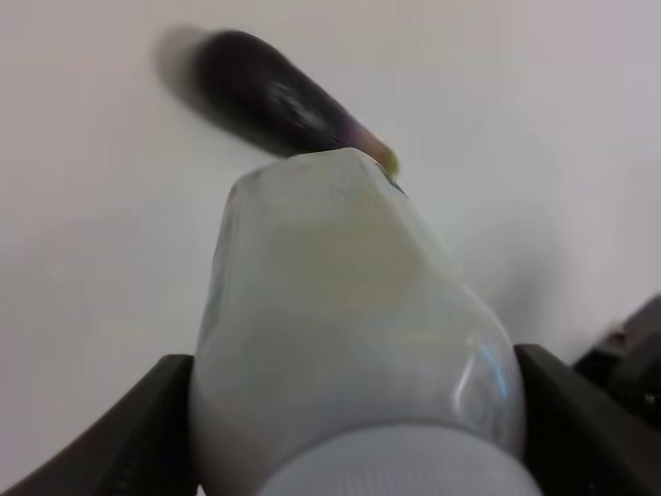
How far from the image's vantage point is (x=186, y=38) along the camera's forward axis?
13.63 inches

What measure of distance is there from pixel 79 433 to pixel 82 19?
0.212 meters

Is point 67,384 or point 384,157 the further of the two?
point 384,157

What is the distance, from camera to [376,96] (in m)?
0.429

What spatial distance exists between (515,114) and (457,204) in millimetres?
96

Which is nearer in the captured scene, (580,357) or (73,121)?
(73,121)

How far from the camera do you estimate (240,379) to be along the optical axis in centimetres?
9.3

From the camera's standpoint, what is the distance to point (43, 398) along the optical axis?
0.324 m

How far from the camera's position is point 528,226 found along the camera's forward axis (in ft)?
1.779

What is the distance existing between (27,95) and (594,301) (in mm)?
521

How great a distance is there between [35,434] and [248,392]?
281 millimetres

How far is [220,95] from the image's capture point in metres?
0.341

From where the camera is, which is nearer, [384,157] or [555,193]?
[384,157]

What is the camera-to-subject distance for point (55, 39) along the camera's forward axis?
1.007 feet

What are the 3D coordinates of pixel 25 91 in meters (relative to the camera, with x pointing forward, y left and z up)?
(0.302, 0.146, 0.075)

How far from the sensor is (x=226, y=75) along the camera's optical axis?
0.336 meters

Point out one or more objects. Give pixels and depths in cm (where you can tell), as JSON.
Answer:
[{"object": "bottle", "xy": [351, 331]}, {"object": "eggplant", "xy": [274, 103], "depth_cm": 34.6}]

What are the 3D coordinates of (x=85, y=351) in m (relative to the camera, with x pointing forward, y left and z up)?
(0.333, 0.130, -0.054)
